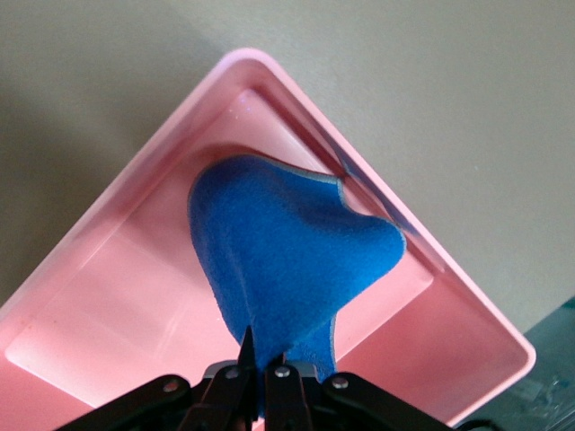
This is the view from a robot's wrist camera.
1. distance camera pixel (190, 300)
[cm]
Estimated at 27.7 centimeters.
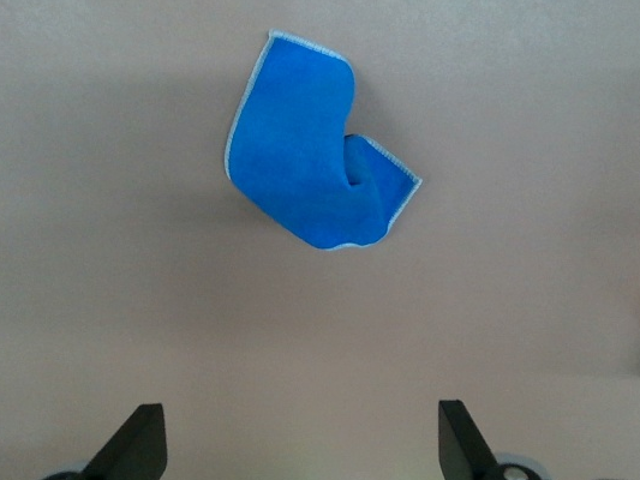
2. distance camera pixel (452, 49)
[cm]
Estimated at 40.7 centimeters.
